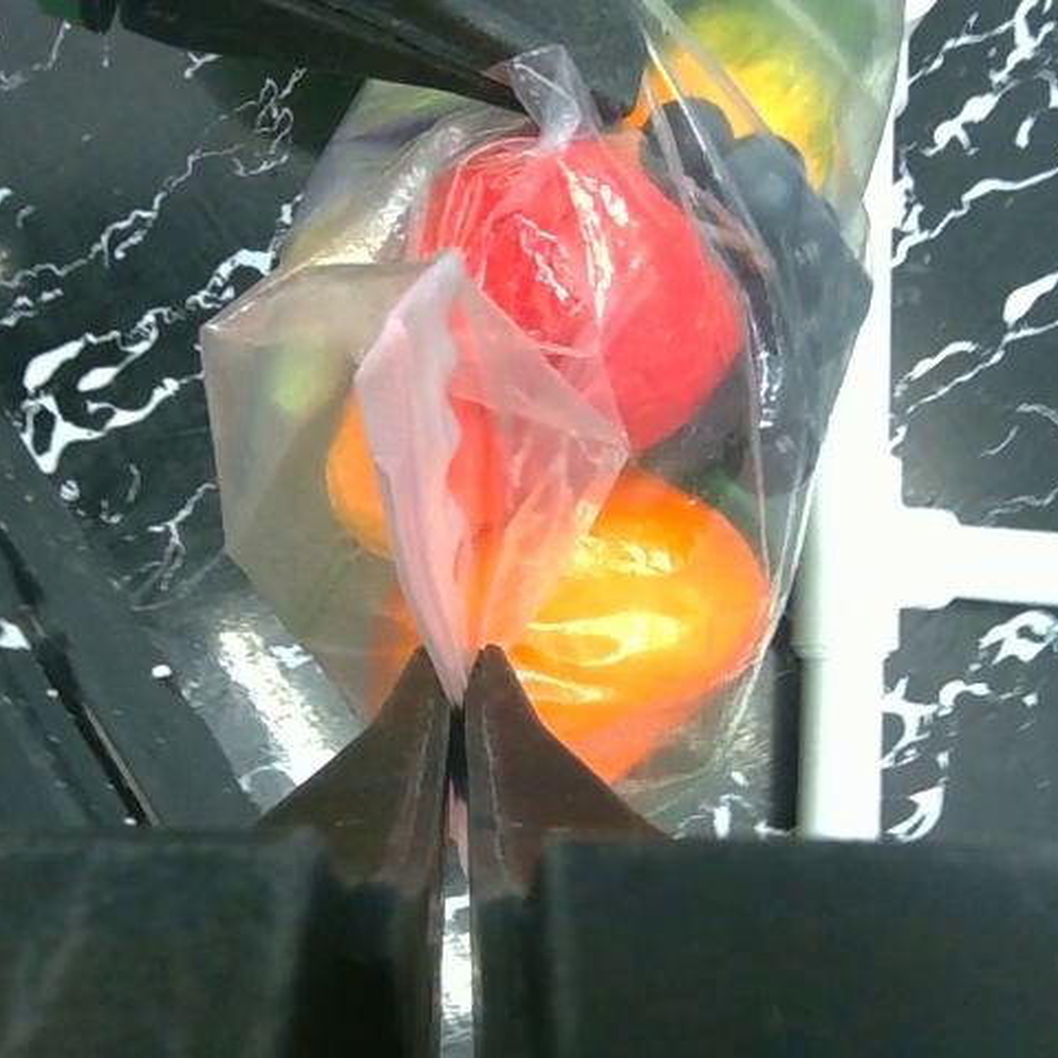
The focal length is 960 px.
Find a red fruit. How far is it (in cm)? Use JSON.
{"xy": [589, 258], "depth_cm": 14.7}
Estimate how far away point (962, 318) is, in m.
0.35
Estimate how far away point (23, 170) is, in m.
0.36
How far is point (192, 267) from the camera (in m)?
0.35
